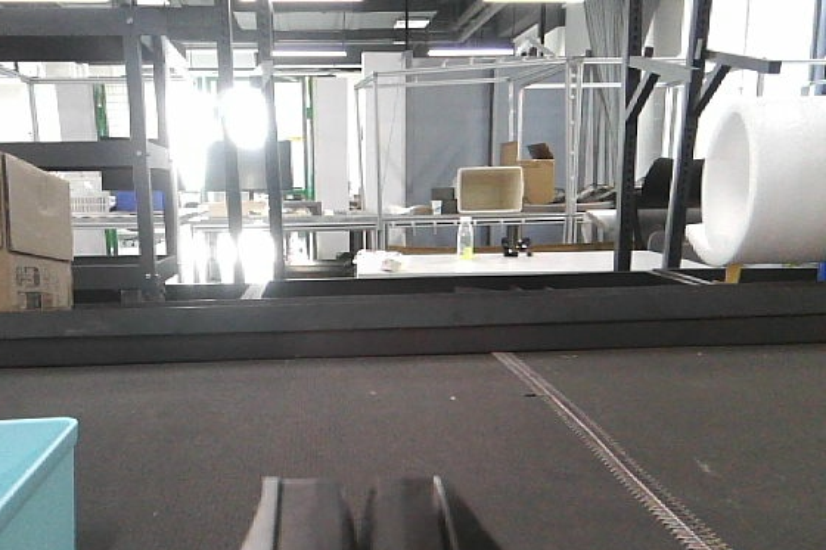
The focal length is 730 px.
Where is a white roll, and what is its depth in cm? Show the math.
Pixel: (767, 176)
Endpoints: (755, 98), (755, 263)
Size in pixels = 263 - 98 = 165 px
Actual size ≈ 26.3 cm
Distance = focal length × actual size / size in pixels = 730 × 26.3 / 165 = 116.4 cm
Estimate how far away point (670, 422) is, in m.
0.72
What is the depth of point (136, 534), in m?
0.52
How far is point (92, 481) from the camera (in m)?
0.61
